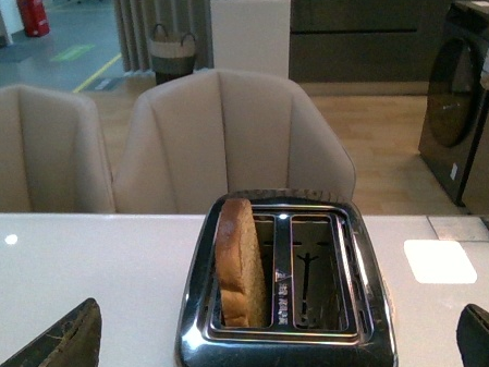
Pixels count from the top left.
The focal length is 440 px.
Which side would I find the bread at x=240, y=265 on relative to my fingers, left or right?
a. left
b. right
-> a.
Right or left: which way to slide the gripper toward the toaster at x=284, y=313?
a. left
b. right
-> b.
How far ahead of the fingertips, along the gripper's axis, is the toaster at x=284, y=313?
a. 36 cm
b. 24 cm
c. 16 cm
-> c.
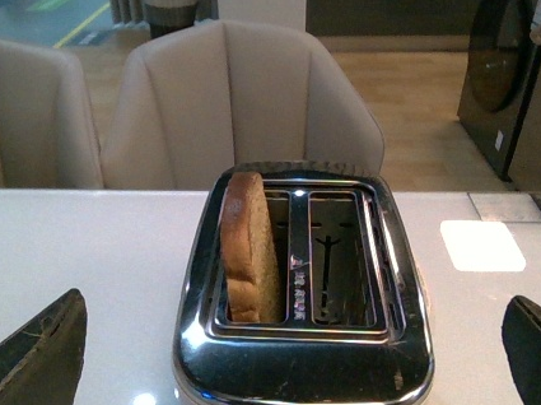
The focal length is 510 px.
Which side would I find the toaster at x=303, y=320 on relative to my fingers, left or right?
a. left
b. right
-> b.
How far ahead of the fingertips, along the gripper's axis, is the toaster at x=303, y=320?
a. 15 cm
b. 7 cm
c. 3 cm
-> a.
